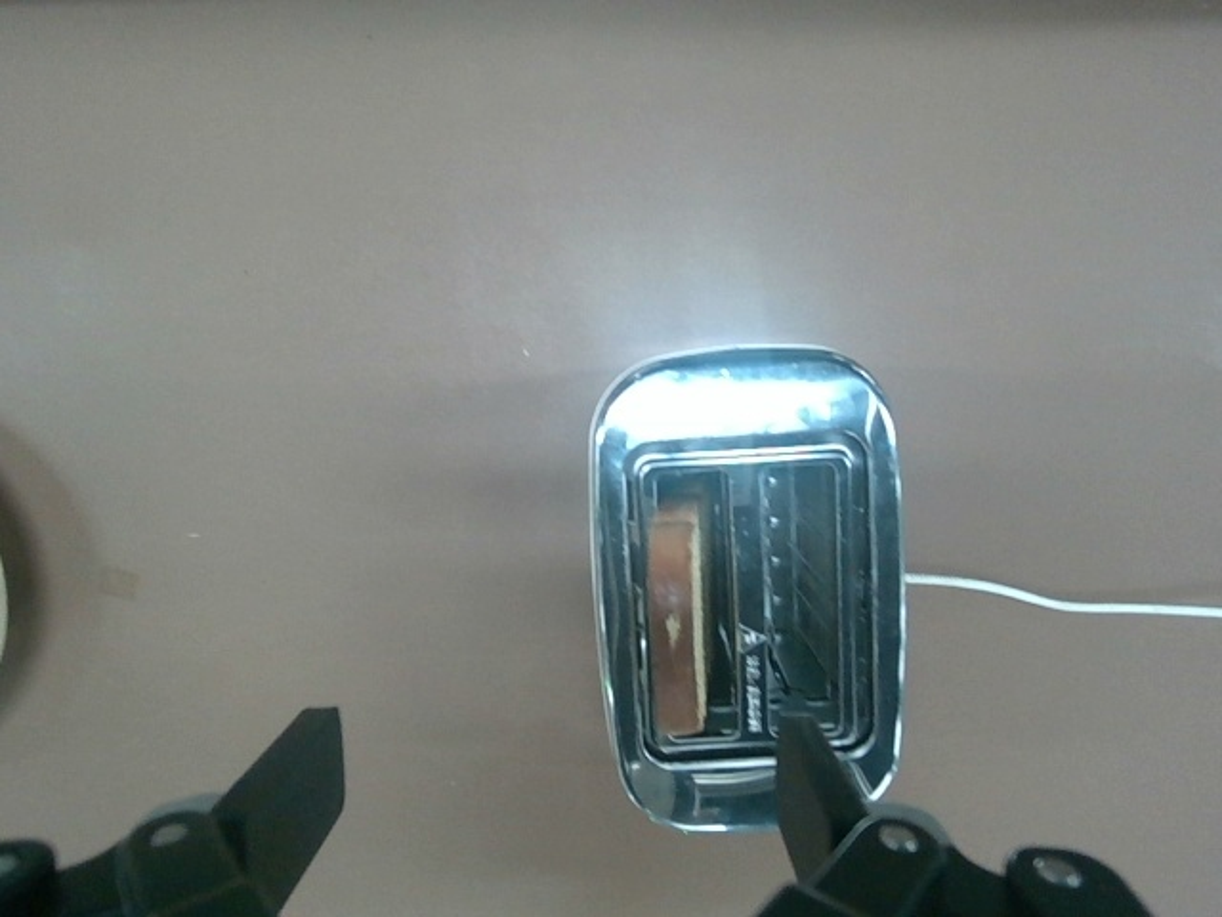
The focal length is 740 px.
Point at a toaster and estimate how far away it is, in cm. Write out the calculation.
Position in the image: (841, 413)
Edge pixels: (740, 347), (757, 829)
Size in pixels = √((757 − 740)² + (829 − 347)²) = 482 px
True size ≈ 24.7 cm
Depth = focal length × true size / size in pixels = 740 × 24.7 / 482 = 37.9 cm
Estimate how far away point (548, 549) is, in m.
0.56
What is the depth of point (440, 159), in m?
0.53
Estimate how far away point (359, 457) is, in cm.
55.1
